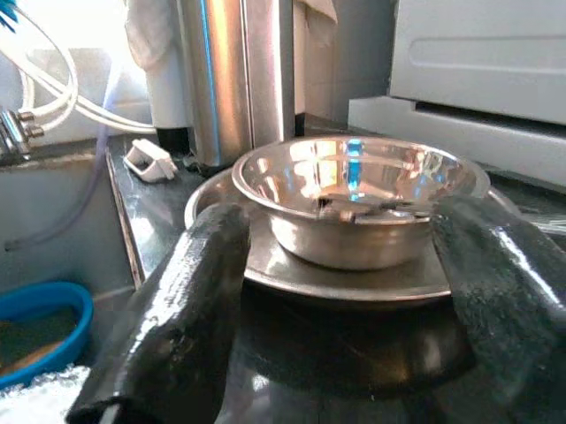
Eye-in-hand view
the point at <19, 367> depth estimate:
396mm
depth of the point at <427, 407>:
129mm
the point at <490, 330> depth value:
70mm
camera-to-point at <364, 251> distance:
183mm
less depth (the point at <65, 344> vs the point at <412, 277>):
the point at <412, 277>
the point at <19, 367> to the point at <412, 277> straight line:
452mm
